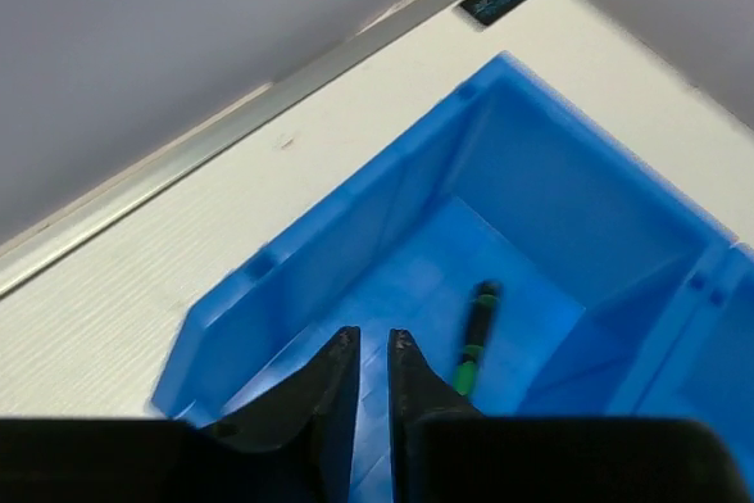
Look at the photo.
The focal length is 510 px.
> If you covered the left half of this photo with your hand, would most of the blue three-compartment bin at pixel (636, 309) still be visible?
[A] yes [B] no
[A] yes
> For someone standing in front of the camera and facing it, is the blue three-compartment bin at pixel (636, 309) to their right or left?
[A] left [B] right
[A] left
